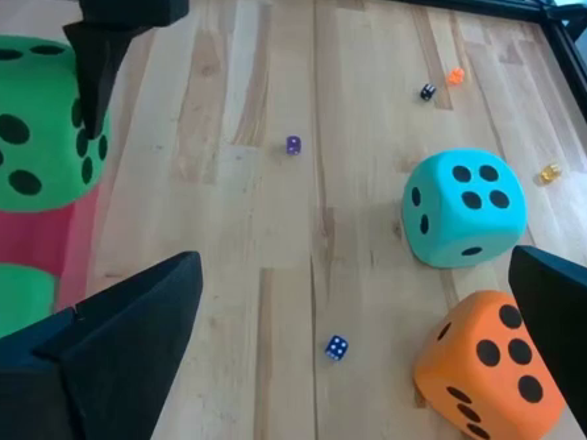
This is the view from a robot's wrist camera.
(1) how much to move the arm left or right and up or down so it lines up with the orange die located at (x=483, y=381)
Answer in meters. Positive means right and up.
Solution: (0.088, -0.144)
(2) How far sideways must you move the gripper to be aligned with the teal die located at (x=463, y=194) (meters)? Use signs: + is right.
Solution: 0.099
(3) Tell me the distance between the camera and the orange die located at (x=483, y=381). Answer in meters.
Solution: 0.267
